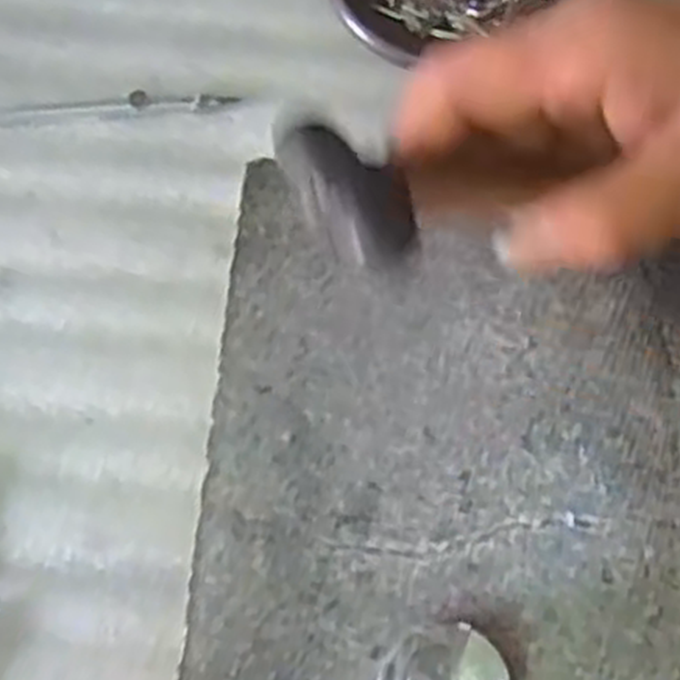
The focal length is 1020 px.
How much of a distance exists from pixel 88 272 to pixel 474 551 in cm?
18.0

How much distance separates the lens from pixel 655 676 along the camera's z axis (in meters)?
0.29

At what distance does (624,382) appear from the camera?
305mm

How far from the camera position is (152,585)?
0.36 meters

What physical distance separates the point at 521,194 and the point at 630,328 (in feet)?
0.26

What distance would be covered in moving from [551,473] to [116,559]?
0.15 metres

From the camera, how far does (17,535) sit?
36.8cm

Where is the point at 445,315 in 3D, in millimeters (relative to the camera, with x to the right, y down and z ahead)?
(33, -8, 315)

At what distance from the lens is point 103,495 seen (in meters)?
0.37

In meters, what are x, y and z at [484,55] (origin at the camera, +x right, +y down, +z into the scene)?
(0.034, -0.068, 0.236)

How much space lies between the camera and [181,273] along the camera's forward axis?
0.39 metres

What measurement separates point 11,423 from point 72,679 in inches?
3.37

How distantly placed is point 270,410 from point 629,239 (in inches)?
4.75

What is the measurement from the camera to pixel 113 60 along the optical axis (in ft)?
1.34

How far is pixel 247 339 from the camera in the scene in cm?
31.8

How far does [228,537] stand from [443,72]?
0.474ft

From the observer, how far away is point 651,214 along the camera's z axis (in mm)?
244

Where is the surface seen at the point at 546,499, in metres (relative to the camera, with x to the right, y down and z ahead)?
(0.060, 0.046, 0.299)
